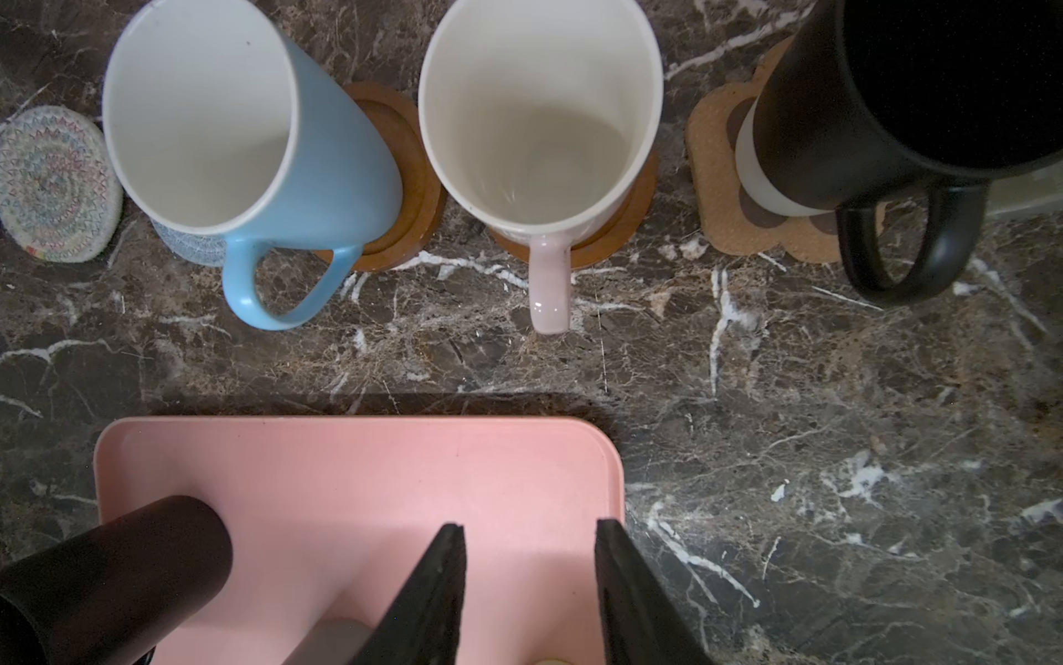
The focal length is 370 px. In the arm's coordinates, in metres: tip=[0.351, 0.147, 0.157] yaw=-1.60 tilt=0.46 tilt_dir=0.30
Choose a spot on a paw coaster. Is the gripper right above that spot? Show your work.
Paw coaster: pixel (712, 173)
Going straight down, the gripper lands at: (563, 405)
Error right in the picture: about 0.085 m
Error up in the picture: about 0.131 m
Picture right, in the arm's axes = (cos(yaw), sin(yaw)) = (cos(-1.60), sin(-1.60)) = (-0.029, -1.000)
Picture up, in the arm's axes = (-sin(yaw), cos(yaw)) = (1.000, -0.029)
Move = error right * picture right + error up * picture up = 0.085 * (-0.029, -1.000) + 0.131 * (1.000, -0.029) = (0.129, -0.089) m
Goal = tip + move = (0.351, 0.147) + (0.129, -0.089) = (0.480, 0.058) m
Length of the move = sqrt(0.129^2 + (-0.089)^2) = 0.157 m
Lined up (within 0.02 m)? 0.157 >= 0.02, so no
